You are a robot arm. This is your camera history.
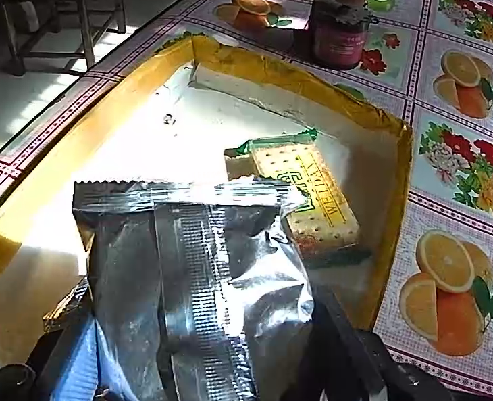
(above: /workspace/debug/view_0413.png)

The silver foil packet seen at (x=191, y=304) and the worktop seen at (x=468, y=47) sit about forty-five centimetres from each other.
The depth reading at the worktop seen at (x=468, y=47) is forty centimetres.
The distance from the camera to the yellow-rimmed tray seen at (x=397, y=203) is twenty-four centimetres.
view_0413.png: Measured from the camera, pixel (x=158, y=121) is thirty centimetres away.
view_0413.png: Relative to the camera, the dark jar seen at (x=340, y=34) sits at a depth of thirty-five centimetres.
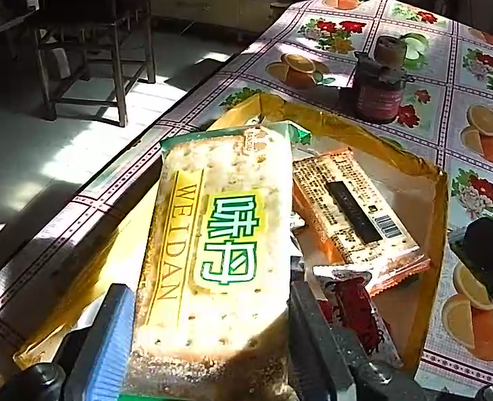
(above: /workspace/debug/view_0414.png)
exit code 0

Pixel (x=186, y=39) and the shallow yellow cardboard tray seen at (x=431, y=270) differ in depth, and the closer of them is the shallow yellow cardboard tray seen at (x=431, y=270).
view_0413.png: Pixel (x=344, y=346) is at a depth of nine centimetres.
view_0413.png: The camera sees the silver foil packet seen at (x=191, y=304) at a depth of ten centimetres.
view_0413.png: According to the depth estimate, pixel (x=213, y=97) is thirty-three centimetres from the camera.
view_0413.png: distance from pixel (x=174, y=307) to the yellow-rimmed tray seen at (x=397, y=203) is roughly eighteen centimetres
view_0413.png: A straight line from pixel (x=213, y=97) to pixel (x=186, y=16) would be fourteen centimetres long.
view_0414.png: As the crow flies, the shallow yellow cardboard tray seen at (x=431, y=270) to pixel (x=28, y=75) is two hundred twenty-four centimetres.
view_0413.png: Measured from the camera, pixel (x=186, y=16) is forty-one centimetres away.
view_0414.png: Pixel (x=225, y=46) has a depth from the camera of two hundred twenty-one centimetres.
